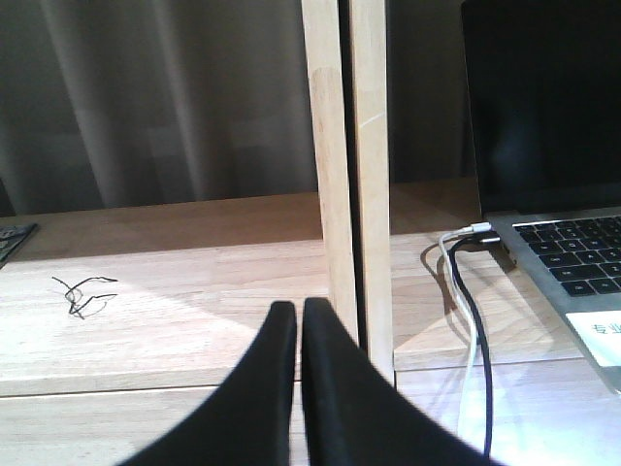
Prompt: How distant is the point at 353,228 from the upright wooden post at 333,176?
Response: ~2.0 inches

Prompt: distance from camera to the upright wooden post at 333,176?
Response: 11.0 inches from the camera.

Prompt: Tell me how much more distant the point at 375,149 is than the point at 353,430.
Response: 8.4 inches.

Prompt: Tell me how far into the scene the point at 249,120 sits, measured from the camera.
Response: 26.0 inches, roughly.

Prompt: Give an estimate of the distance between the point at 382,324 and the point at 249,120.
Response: ~15.9 inches

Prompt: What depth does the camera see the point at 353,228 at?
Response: It's about 12.4 inches away.

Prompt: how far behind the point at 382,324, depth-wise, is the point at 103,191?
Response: The point at 103,191 is farther by 14.2 inches.

